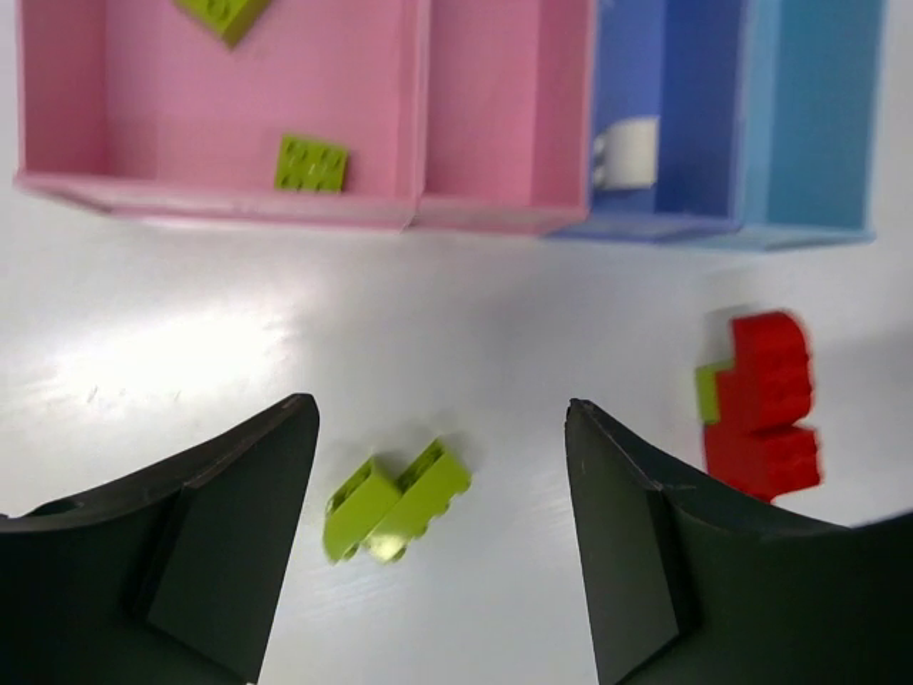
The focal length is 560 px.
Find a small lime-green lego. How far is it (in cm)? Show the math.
Pixel: (311, 164)
Edge pixels: (279, 161), (345, 172)
Apparent span = sqrt((345 - 279)^2 + (172 - 161)^2) = 67 px
Physical span: about 3.1 cm
Depth = focal length * physical span / apparent span = 560 * 3.1 / 67 = 25.9 cm
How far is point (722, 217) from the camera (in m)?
0.265
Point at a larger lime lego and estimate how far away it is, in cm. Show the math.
Pixel: (375, 513)
Edge pixels: (332, 561), (445, 448)
Apparent span = sqrt((445 - 332)^2 + (561 - 448)^2) = 160 px
Physical span: about 7.9 cm
Depth = focal length * physical span / apparent span = 560 * 7.9 / 160 = 27.6 cm
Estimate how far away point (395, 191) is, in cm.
29.4
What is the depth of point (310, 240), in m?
0.294
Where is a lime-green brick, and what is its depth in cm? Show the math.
Pixel: (705, 377)
Edge pixels: (713, 364), (713, 423)
Apparent span = 423 - 364 = 59 px
Physical span: about 3.5 cm
Depth = focal length * physical span / apparent span = 560 * 3.5 / 59 = 33.2 cm
